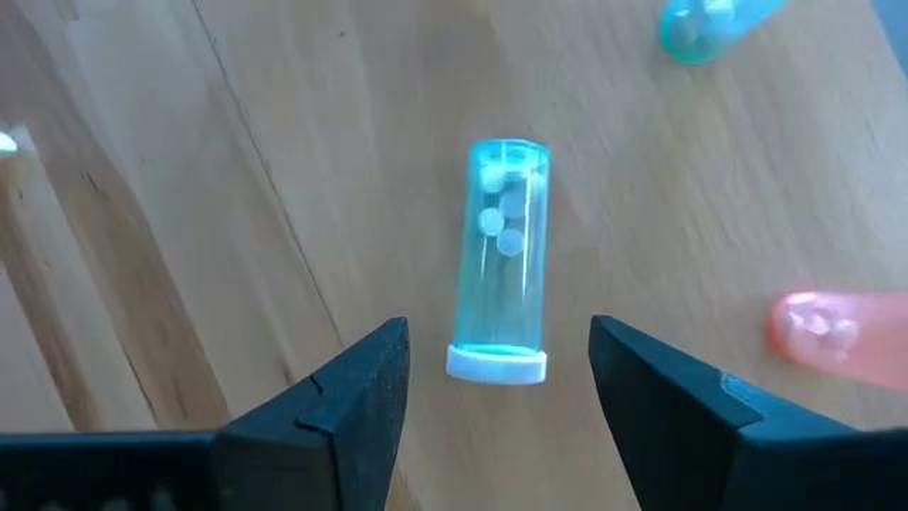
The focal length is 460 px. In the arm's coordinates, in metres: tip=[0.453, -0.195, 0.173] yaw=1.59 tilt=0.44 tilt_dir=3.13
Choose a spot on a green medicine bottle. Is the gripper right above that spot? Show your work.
Green medicine bottle: pixel (505, 261)
Spot straight below the gripper: (499, 326)
Offset right in the picture: about 0.001 m
Offset up in the picture: about 0.018 m
Picture right, in the arm's axes = (cos(yaw), sin(yaw)) = (cos(1.59), sin(1.59)) = (-0.019, 1.000)
Picture up, in the arm's axes = (-sin(yaw), cos(yaw)) = (-1.000, -0.019)
Move = offset right * picture right + offset up * picture up = 0.001 * (-0.019, 1.000) + 0.018 * (-1.000, -0.019) = (-0.018, 0.001) m
Goal = tip + move = (0.453, -0.195) + (-0.018, 0.001) = (0.435, -0.194) m
Distance to move = sqrt((-0.018)^2 + 0.001^2) = 0.018 m
Lined up (within 0.02 m)? 0.018 < 0.02, so yes
